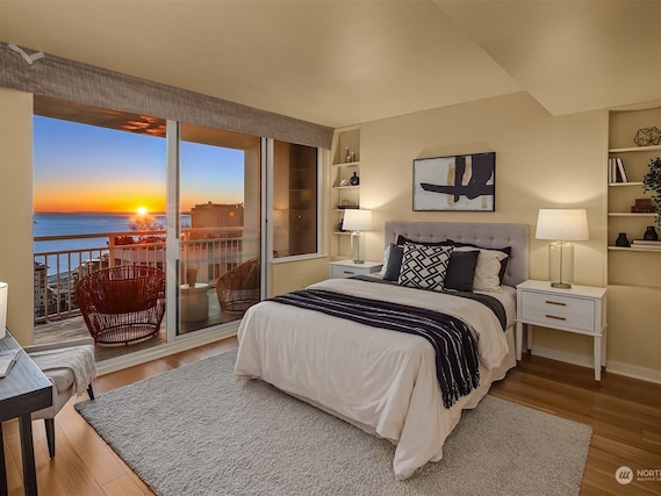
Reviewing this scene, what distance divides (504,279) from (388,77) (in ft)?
7.24

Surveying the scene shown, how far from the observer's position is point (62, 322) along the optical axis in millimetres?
4518

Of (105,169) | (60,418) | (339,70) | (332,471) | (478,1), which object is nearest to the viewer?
(478,1)

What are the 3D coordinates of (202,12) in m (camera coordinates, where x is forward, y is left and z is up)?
(2.13, 0.73, 1.34)

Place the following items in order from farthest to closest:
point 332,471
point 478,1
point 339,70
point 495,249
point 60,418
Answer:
point 495,249 → point 339,70 → point 60,418 → point 332,471 → point 478,1

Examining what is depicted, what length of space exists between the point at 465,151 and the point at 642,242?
174 cm

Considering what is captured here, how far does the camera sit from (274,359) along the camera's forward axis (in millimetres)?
2671

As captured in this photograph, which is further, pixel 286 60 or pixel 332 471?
pixel 286 60

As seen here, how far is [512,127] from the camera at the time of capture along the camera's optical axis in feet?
12.0

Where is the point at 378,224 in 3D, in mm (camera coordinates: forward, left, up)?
(4735, -602, 294)

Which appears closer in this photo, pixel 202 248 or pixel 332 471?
pixel 332 471

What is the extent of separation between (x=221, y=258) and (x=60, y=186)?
2080 millimetres

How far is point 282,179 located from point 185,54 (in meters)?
2.22

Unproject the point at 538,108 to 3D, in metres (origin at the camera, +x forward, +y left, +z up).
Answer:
(3.50, -1.94, 1.30)

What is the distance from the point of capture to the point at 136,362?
133 inches

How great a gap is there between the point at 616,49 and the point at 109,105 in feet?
11.5

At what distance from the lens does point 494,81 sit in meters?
3.24

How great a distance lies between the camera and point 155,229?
4.91 m

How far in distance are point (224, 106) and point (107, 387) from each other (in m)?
2.76

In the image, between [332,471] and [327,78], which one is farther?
[327,78]

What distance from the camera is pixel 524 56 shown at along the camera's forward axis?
2078 mm

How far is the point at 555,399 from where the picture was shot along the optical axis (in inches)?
108

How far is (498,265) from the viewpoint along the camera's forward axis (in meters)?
3.42
